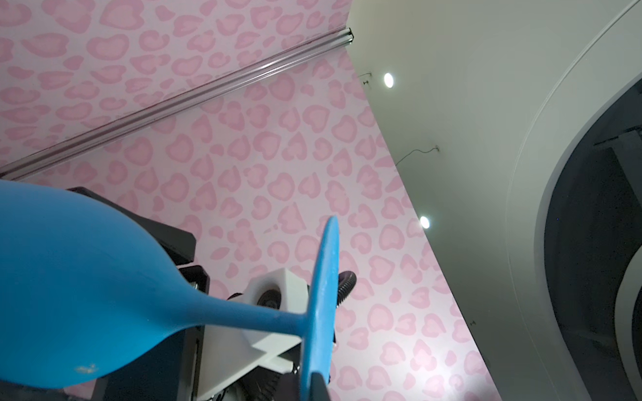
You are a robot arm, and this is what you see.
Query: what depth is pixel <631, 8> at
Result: 128.6 centimeters.
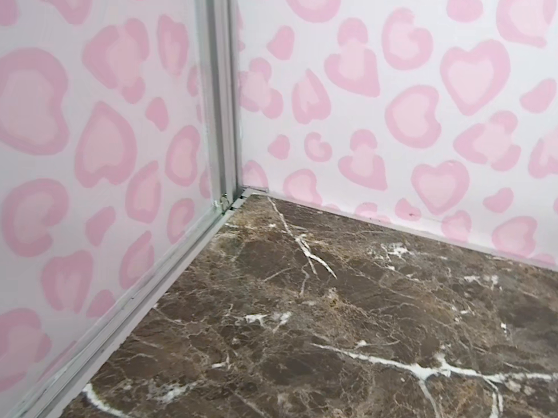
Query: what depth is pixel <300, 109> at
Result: 50.7 centimeters.
